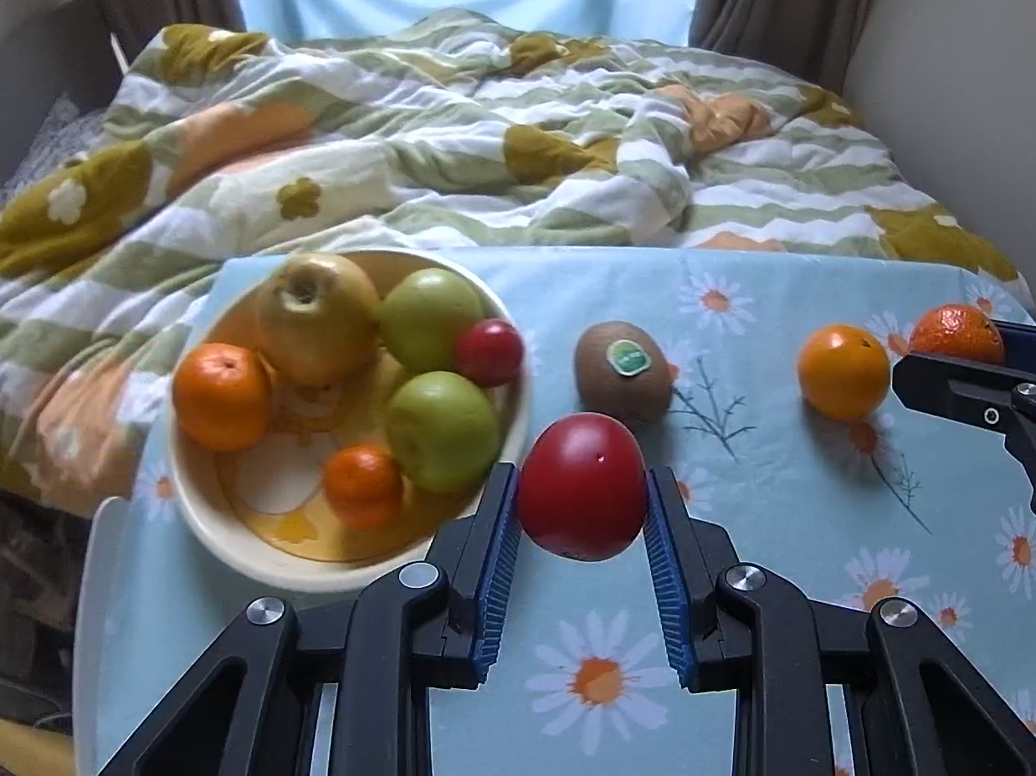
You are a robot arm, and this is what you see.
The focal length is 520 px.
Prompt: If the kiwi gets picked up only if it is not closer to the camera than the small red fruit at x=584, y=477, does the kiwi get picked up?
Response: yes

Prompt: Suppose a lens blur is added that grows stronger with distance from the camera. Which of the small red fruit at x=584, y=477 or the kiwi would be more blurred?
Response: the kiwi

